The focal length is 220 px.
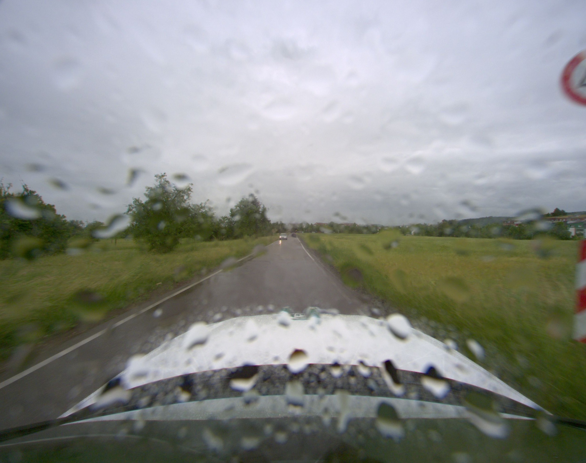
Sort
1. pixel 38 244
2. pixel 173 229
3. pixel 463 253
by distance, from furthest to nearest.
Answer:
pixel 38 244 → pixel 173 229 → pixel 463 253

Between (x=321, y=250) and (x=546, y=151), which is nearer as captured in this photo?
(x=546, y=151)

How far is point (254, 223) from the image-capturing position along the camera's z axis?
1758 inches

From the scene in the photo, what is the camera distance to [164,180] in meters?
14.0

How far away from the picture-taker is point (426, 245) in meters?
20.0

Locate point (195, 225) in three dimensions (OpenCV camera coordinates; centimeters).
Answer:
(-669, -33, 1450)

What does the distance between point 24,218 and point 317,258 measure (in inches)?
724

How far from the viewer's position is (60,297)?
4.01 m

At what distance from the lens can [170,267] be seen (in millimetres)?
7328

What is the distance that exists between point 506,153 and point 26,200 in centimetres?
2309

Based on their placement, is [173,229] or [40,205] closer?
[173,229]

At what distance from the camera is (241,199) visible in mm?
49027

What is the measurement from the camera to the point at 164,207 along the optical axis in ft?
46.0

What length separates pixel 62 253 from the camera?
1557 centimetres

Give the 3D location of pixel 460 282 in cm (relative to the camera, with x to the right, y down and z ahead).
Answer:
(297, 93, 398)

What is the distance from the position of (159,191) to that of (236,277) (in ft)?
33.9

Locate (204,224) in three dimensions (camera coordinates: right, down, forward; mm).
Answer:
(-6409, -385, 15250)

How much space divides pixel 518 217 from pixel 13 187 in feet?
79.9

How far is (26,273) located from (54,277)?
1761 mm

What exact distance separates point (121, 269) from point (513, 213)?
9388mm

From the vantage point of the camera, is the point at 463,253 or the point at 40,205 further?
the point at 40,205

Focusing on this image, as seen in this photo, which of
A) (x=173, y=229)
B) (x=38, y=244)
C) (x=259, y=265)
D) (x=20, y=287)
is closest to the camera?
(x=20, y=287)

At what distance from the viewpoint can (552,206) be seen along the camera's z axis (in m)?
2.25
